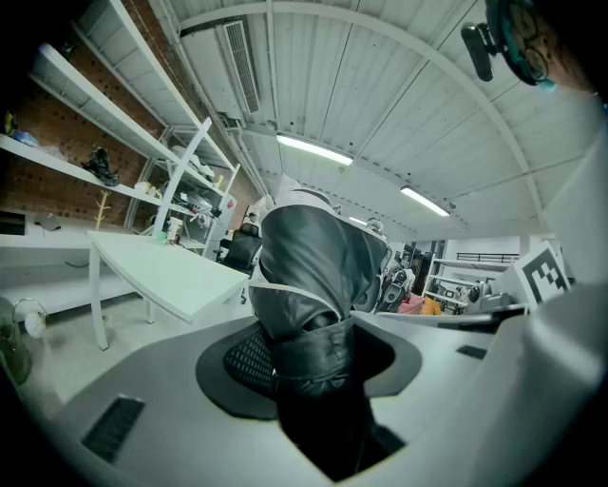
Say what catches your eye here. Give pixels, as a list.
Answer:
- pale slab (161, 276)
- umbrella (309, 276)

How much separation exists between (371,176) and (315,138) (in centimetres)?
135.2

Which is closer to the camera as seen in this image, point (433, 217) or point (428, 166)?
point (428, 166)

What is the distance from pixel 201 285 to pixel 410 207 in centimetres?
416.2

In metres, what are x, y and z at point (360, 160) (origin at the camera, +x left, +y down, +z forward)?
(-0.952, -1.422, 2.222)

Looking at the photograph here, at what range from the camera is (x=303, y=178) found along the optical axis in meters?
3.75

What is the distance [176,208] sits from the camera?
1166 millimetres

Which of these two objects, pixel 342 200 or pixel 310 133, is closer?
pixel 310 133

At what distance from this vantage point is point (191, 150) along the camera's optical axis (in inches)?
41.55

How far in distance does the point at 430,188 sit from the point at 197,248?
4233mm

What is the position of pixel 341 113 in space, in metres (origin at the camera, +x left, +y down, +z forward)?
(-0.476, -1.717, 1.515)

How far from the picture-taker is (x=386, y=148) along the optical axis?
5.959 feet

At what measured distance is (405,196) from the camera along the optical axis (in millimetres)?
2781

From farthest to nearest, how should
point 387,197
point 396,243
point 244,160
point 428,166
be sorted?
point 396,243 → point 387,197 → point 244,160 → point 428,166

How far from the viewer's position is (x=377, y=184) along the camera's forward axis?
9.208ft

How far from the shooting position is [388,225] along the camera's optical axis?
170.52 inches

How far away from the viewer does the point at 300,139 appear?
71.04 inches

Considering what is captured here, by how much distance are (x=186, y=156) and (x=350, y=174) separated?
112.53 inches
